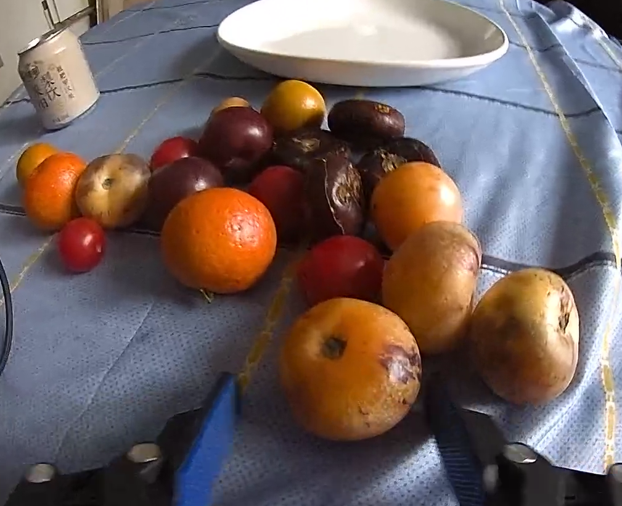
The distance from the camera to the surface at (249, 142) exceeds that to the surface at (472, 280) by 2.9 inches.
